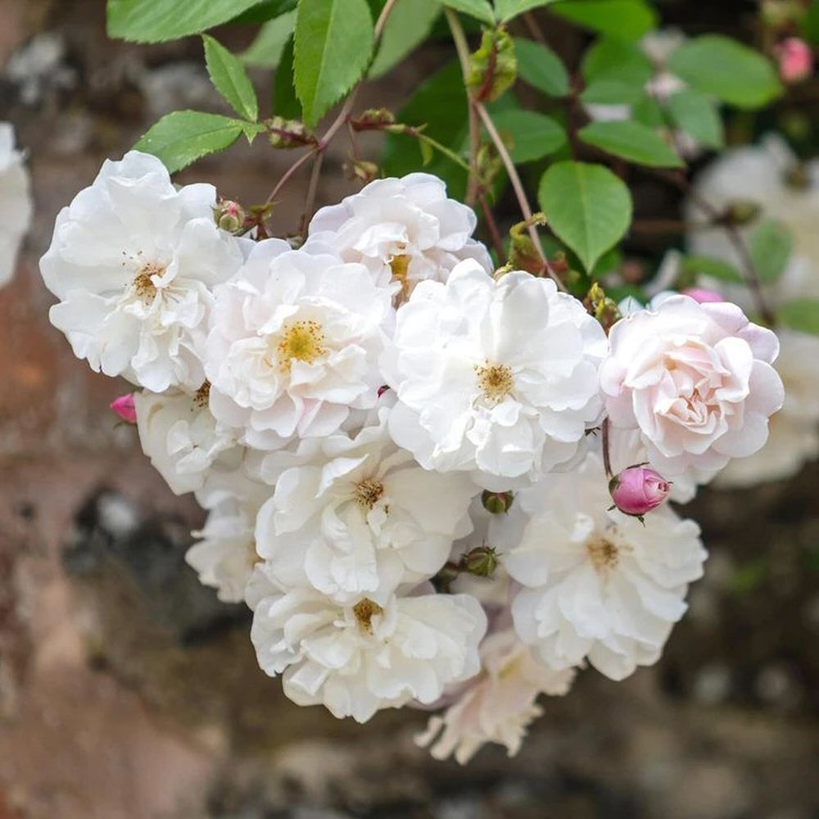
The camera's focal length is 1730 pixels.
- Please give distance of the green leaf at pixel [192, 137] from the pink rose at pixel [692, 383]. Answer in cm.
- I get 11.1 centimeters.
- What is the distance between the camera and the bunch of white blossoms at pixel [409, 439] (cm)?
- The camera is 32.0 centimeters from the bunch of white blossoms at pixel [409, 439].
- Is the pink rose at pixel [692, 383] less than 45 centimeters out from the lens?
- yes
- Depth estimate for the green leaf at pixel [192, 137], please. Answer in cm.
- Maybe 34.8 centimeters.
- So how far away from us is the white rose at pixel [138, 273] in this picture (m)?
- It's roughly 0.336 meters from the lens.
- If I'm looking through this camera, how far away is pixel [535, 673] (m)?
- Pixel [535, 673] sits about 0.393 meters away.
